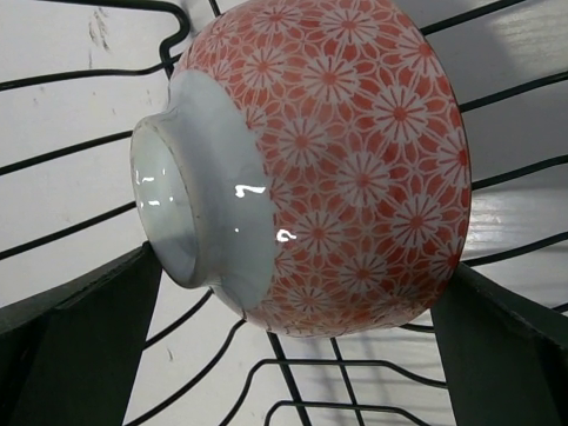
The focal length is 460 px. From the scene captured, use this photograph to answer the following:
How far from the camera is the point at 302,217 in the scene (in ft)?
0.32

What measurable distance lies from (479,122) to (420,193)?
0.275 feet

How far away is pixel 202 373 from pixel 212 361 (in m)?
0.02

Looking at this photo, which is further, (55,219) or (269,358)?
(55,219)

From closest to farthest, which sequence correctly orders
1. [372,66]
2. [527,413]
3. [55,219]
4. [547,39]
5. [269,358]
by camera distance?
[527,413] < [372,66] < [547,39] < [269,358] < [55,219]

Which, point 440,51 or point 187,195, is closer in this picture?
point 187,195

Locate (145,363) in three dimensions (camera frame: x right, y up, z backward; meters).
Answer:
(-0.104, -0.113, -0.353)

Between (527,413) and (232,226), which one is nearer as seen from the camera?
(527,413)

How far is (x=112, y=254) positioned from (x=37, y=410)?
0.813 feet

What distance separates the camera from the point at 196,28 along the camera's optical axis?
8.63 inches

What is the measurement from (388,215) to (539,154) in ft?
0.30

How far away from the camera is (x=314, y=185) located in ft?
0.32

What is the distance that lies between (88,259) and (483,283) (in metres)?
0.30

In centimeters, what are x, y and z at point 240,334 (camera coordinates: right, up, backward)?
(-2.6, -7.4, -28.2)

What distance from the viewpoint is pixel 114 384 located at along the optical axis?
4.68 inches

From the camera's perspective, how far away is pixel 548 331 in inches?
3.18

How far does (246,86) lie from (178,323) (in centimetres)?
23.2

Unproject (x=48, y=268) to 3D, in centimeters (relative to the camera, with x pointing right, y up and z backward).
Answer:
(-18.6, -4.4, -37.6)

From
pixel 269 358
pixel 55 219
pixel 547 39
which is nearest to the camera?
pixel 547 39

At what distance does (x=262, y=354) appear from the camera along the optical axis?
278 millimetres

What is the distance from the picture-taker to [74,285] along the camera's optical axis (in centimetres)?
11.2

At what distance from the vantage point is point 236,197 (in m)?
0.10

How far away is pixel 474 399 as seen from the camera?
0.10 m
